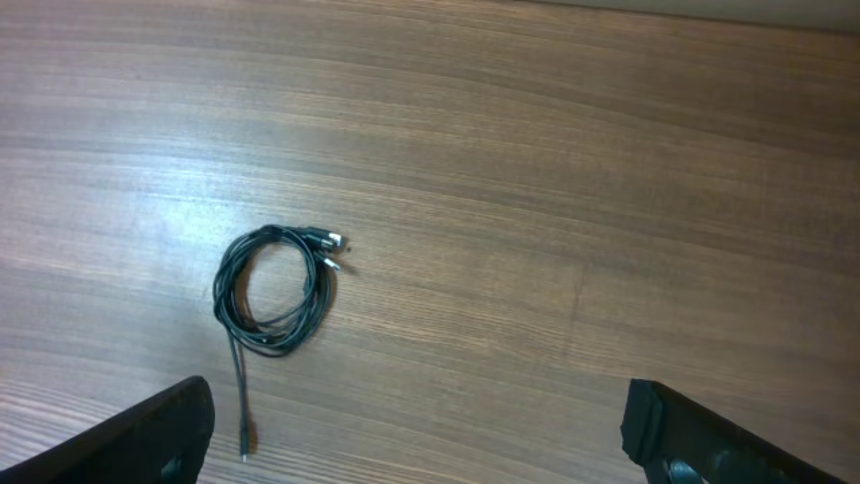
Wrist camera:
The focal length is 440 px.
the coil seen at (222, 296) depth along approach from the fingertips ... 302 mm.
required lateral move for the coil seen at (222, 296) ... Left.
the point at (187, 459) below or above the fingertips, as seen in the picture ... Below.
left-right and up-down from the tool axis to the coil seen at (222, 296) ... Left 207 mm / down 162 mm.
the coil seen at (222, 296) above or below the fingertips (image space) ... Above.
